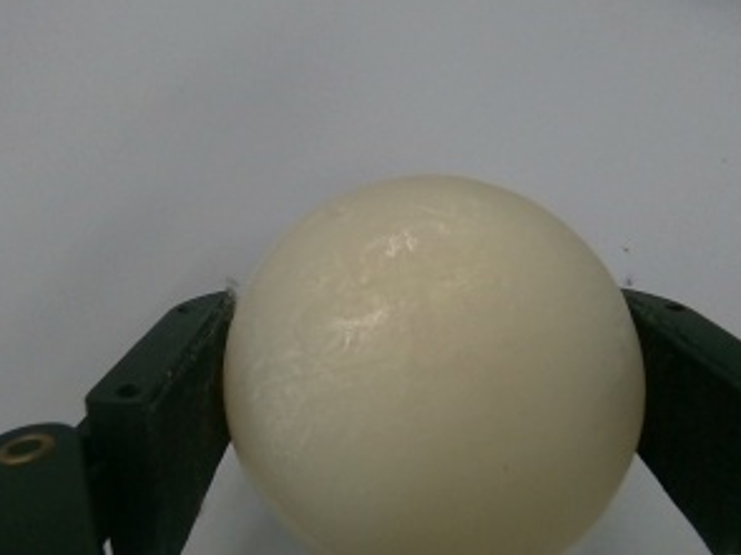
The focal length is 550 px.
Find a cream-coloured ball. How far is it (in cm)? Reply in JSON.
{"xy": [435, 370], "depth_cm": 7.2}
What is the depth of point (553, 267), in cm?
7.8
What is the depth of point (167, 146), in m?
0.161
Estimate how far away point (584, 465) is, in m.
0.074
